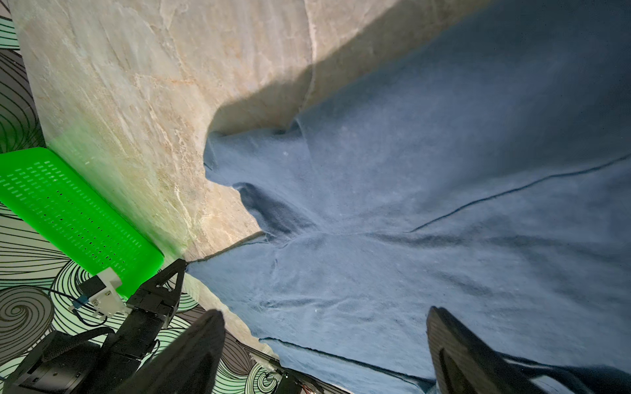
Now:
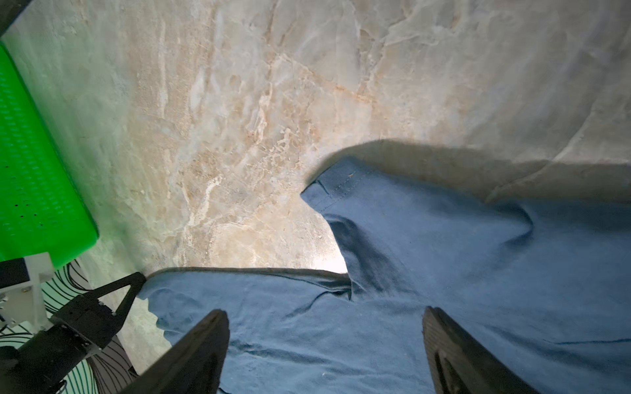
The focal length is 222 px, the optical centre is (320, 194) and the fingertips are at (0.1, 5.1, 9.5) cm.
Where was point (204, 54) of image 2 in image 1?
[110, 99]
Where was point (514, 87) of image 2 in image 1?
[249, 11]
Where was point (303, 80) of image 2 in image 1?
[157, 87]
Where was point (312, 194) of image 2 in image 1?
[208, 174]
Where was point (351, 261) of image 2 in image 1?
[257, 216]
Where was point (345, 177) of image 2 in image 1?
[211, 152]
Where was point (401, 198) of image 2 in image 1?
[234, 153]
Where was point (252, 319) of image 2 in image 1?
[258, 282]
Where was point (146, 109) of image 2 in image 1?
[118, 155]
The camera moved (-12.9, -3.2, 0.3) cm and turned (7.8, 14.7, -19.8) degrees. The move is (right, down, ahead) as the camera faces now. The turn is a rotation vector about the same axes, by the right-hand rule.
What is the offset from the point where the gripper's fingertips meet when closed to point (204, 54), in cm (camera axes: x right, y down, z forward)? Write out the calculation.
In image 1: (110, 99)
Lens distortion: small
Without the rotation = (110, 99) rotated by (-7.8, -14.7, 19.8) degrees = (51, 20)
Disparity in x = 51 - 204 = -153 px
Pixels from centre = 51 - 320 = -269 px
Depth = (focal length · move right - pixels from centre · move ahead) / disparity = (222 · (-12.9) - (-269) · 0.3) / (-153) = (-2863.8 - (-80.7)) / (-153) = -2783.1 / (-153) = 18.2 cm
Right of the camera ≈ -9.6 cm
Down from the camera ≈ -10.8 cm
Offset = (right, down, depth) - fingertips = (-9.6, -10.8, 18.2) - (0.1, 5.1, 9.5) = (-9.7, -15.9, 8.7) cm
Between the fingers? no
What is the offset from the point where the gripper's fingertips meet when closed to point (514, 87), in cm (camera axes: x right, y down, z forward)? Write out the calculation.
In image 1: (249, 11)
Lens distortion: small
Without the rotation = (249, 11) rotated by (-7.8, -14.7, 19.8) degrees = (255, 23)
Disparity in x = 255 - 514 = -259 px
Pixels from centre = 255 - 320 = -65 px
Depth = (focal length · move right - pixels from centre · move ahead) / disparity = (222 · (-12.9) - (-65) · 0.3) / (-259) = (-2863.8 - (-19.5)) / (-259) = -2844.3 / (-259) = 11.0 cm
Right of the camera ≈ 9.6 cm
Down from the camera ≈ -5.0 cm
Offset = (right, down, depth) - fingertips = (9.6, -5.0, 11.0) - (0.1, 5.1, 9.5) = (9.5, -10.1, 1.5) cm
Between the fingers? no
